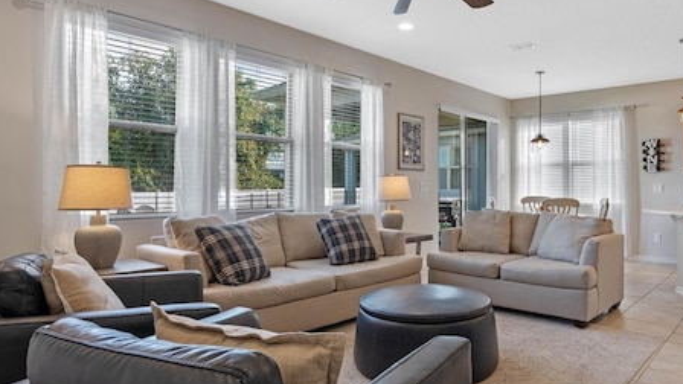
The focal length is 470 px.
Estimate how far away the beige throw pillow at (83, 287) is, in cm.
175.5
